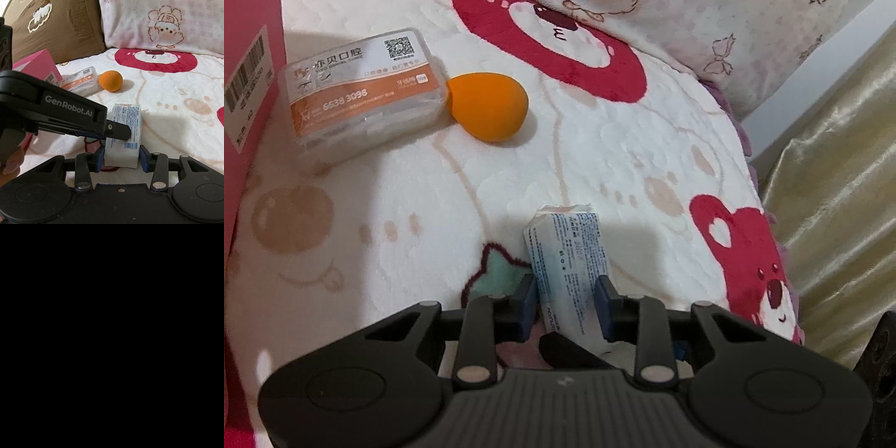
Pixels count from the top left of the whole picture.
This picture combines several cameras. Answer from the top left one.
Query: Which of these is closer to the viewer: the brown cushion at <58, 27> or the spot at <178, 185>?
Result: spot at <178, 185>
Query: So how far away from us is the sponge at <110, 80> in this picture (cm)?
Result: 21.8
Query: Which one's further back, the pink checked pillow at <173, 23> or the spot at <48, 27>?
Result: spot at <48, 27>
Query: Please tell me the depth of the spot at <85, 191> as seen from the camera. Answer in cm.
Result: 5.2
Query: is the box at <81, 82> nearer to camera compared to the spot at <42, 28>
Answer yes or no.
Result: yes
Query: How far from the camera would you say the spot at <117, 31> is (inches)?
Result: 12.3
